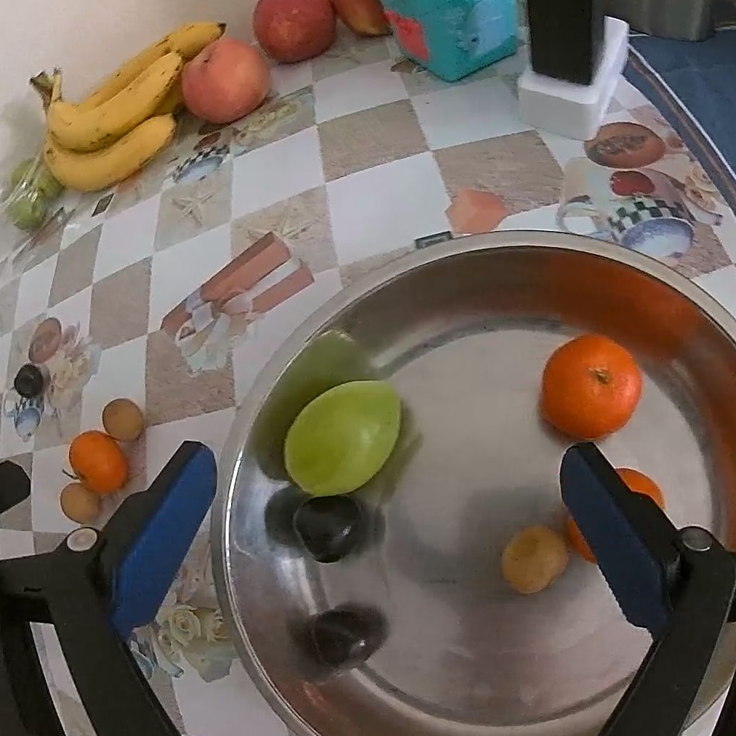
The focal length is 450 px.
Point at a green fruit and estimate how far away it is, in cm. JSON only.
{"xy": [341, 438], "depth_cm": 16.3}
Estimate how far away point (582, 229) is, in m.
0.20
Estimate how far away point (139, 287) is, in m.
0.28
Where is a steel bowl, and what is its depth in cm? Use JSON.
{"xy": [482, 674], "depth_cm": 13.8}
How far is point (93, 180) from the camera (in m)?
0.33
